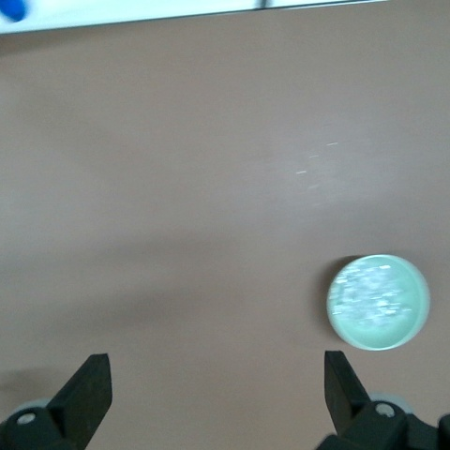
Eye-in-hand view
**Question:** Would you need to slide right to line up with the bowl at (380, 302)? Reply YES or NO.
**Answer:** YES.

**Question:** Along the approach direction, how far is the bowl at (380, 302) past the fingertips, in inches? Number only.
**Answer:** 14.1

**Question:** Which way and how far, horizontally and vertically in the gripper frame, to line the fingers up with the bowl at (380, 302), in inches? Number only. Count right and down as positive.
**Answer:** 8.6, 3.7

